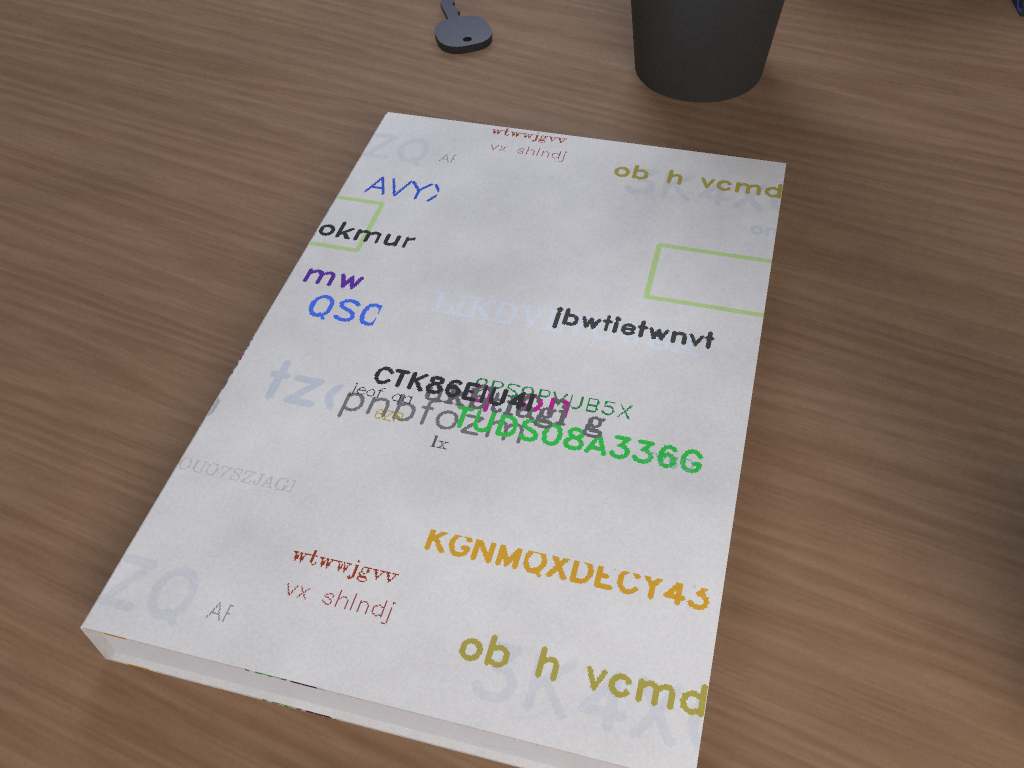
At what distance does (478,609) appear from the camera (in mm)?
238

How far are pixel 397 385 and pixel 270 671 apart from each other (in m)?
0.090

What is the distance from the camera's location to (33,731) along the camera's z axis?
0.242 m

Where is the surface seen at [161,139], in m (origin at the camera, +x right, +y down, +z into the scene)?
(-0.143, -0.100, 0.400)

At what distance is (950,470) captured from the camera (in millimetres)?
281

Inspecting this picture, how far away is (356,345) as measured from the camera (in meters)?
0.296

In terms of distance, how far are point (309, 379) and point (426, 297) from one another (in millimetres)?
46

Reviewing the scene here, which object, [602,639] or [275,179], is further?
[275,179]

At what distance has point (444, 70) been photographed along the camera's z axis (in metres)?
0.425

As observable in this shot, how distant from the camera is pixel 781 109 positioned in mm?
397

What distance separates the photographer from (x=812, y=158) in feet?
1.232

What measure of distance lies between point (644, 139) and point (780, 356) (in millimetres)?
121

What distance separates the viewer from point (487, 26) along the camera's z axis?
0.440m

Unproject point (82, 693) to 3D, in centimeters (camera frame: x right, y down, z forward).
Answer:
(-10.9, 7.8, 24.8)

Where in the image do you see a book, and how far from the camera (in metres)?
[477,454], 0.268 metres

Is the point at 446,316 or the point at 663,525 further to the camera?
the point at 446,316

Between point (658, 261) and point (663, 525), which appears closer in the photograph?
point (663, 525)

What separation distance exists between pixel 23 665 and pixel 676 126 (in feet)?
0.968
